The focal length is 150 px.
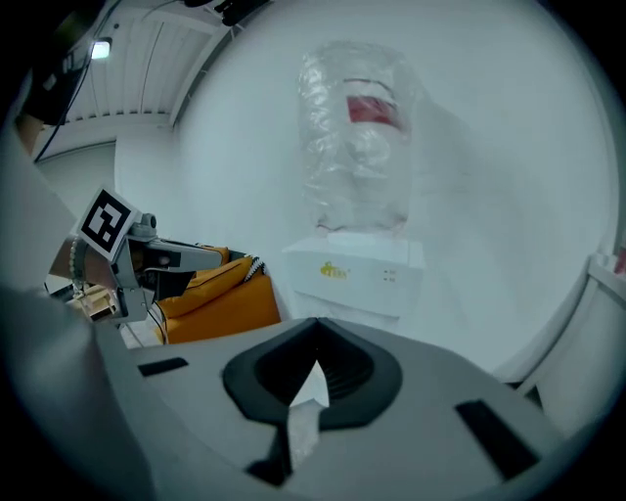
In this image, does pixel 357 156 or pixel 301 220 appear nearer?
pixel 357 156

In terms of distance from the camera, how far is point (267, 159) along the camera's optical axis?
65.9 centimetres

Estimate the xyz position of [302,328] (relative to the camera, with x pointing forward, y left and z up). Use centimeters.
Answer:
(9.1, 0.9, -5.3)

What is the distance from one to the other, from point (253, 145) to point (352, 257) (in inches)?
33.09

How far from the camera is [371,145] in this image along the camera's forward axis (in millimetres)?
220

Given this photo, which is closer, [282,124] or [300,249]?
[300,249]

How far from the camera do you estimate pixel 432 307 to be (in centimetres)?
44.5

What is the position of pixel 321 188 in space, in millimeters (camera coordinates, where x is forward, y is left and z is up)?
(299, -11, 127)

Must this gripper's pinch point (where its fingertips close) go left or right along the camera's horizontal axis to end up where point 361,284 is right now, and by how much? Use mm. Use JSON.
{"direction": "right", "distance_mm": 86}

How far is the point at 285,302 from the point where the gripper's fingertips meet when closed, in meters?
0.895

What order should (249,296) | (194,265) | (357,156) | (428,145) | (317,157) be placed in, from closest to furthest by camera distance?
(194,265)
(357,156)
(317,157)
(428,145)
(249,296)

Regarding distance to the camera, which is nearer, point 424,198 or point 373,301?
point 373,301

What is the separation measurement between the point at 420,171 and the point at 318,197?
0.336m

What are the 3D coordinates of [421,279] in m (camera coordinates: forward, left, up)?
(0.193, -0.158, -0.047)

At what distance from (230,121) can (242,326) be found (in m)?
1.354

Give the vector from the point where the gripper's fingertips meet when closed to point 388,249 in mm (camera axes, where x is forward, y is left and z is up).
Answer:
(141, -136, 52)

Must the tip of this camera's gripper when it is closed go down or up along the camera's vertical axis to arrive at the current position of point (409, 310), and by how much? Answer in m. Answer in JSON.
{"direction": "down", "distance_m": 0.052}

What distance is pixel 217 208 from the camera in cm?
108.0

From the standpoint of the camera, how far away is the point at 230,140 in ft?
2.616

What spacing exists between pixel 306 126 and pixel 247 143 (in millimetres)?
675

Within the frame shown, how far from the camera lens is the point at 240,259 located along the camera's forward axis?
82.0cm

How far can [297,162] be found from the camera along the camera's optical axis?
0.578 metres

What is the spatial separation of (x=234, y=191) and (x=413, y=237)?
3.409 feet

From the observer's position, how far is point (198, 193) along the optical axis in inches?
50.88

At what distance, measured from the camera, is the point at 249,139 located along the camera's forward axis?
692mm

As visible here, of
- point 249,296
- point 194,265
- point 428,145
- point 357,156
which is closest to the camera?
point 194,265

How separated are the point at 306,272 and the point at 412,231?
14.56 inches
